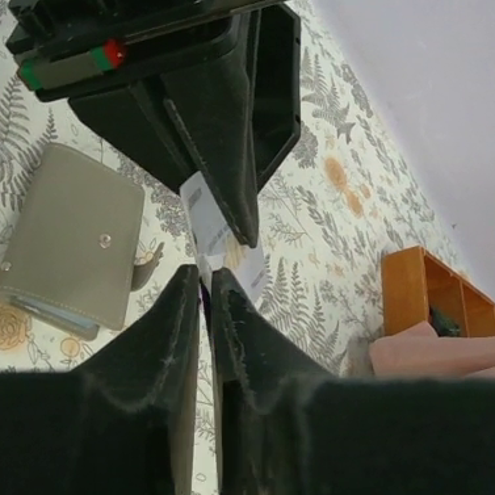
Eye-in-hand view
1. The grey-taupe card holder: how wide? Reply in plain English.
The true width of the grey-taupe card holder is 77 mm.
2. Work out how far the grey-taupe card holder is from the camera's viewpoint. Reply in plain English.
In this image, the depth of the grey-taupe card holder is roughly 329 mm.
